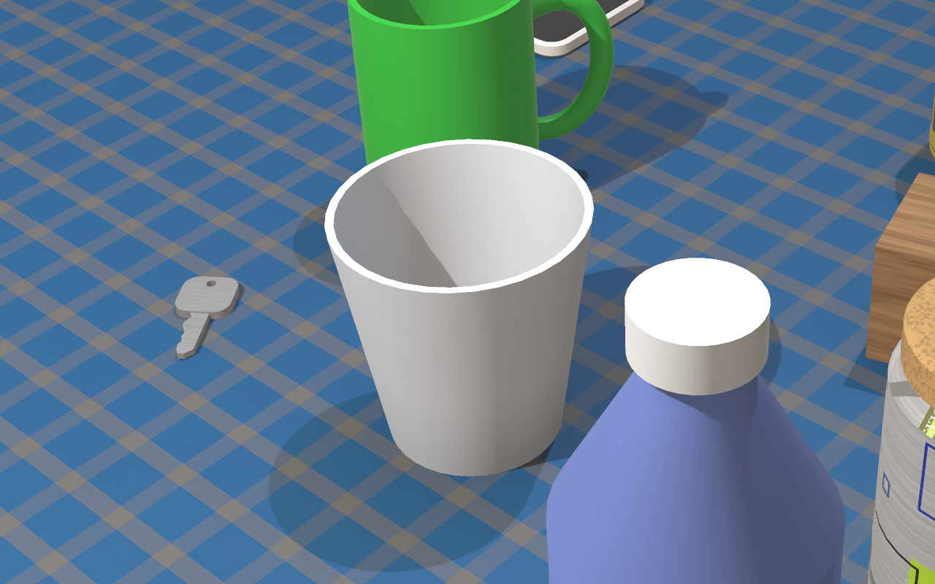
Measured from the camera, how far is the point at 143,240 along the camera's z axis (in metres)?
0.75

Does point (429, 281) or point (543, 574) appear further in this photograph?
point (429, 281)

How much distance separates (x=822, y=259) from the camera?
27.96 inches

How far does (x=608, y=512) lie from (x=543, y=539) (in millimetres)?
215

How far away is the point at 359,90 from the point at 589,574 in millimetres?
368

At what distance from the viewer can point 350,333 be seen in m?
0.69

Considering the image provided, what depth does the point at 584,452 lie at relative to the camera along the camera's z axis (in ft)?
1.31

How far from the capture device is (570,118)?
0.75 metres

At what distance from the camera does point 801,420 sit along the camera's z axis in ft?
2.08

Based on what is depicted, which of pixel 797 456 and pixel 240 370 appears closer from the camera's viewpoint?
pixel 797 456

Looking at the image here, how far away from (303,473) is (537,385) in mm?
93

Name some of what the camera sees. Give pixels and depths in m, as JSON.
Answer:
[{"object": "key", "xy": [203, 308], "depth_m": 0.706}]

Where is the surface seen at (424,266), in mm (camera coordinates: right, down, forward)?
(-16, -9, 646)

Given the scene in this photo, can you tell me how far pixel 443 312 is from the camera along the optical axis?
1.852 ft

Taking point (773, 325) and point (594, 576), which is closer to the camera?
point (594, 576)

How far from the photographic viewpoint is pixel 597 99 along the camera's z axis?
2.465 feet

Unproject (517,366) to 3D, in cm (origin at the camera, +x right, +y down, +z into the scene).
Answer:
(1.7, 2.5, 58.8)

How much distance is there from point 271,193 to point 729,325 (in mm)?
438
